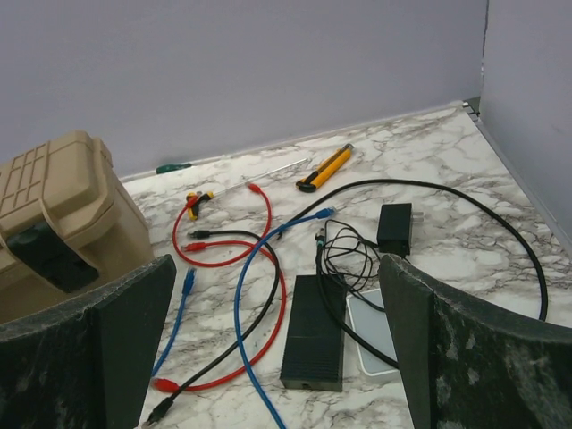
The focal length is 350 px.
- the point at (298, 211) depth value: 61 centimeters
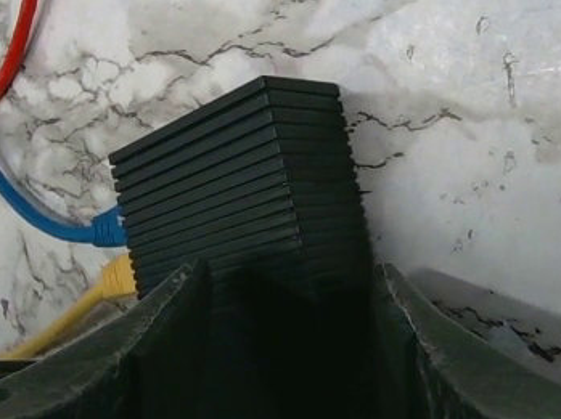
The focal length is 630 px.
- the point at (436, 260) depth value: 15 centimeters
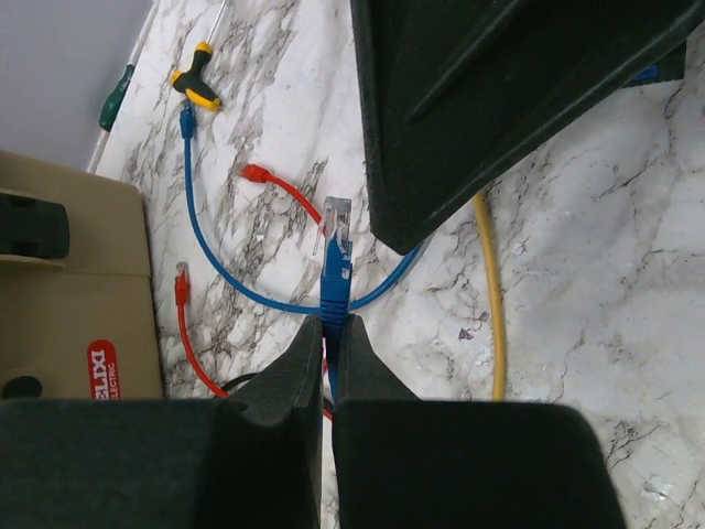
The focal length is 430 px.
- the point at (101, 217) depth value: 42 centimeters
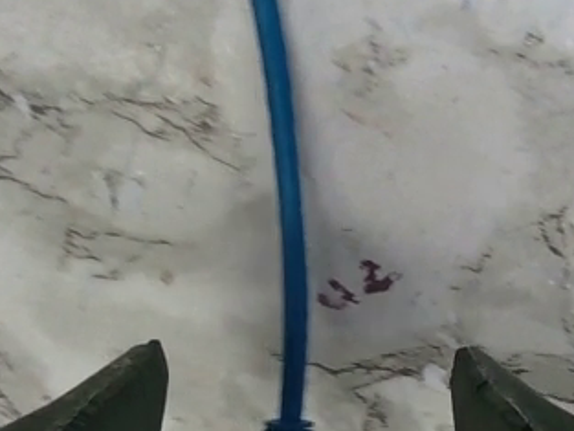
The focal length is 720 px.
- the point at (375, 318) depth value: 19 centimeters
